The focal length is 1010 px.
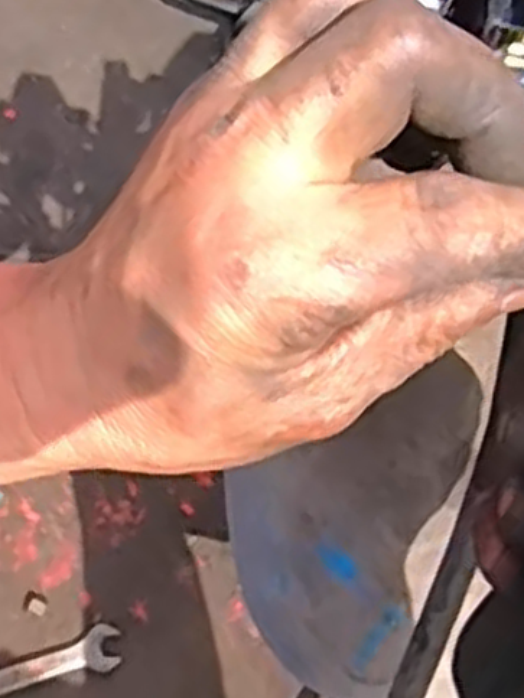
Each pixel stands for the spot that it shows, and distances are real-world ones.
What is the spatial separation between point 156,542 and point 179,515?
0.025 m

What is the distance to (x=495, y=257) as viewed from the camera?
203 mm

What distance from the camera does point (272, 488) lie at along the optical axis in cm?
40.9

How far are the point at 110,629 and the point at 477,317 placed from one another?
53.2cm

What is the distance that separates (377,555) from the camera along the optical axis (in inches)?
14.94

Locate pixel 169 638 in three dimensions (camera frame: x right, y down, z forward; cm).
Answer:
(-6.3, 19.1, 70.3)

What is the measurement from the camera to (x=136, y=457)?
0.773ft

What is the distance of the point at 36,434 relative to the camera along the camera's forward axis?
0.241 m

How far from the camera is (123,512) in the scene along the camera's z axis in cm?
73.7

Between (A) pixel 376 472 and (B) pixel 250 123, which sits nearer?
(B) pixel 250 123

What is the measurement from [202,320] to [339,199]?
0.036m

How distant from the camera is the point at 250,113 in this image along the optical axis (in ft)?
0.669

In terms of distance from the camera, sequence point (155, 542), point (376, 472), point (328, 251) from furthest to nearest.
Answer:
1. point (155, 542)
2. point (376, 472)
3. point (328, 251)

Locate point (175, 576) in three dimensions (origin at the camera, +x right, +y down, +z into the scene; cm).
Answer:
(-6.1, 15.5, 72.1)

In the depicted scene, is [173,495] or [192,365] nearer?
[192,365]

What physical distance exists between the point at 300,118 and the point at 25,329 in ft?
0.290

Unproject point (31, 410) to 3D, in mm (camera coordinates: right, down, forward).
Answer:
(-55, 15, 240)

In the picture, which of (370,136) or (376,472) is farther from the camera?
(376,472)

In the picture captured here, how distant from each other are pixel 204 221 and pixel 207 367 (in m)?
0.030

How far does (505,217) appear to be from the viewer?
203 mm

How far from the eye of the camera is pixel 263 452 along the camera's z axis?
0.779ft

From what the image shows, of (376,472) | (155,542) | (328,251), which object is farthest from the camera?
(155,542)

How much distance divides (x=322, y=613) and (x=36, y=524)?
37.8 cm
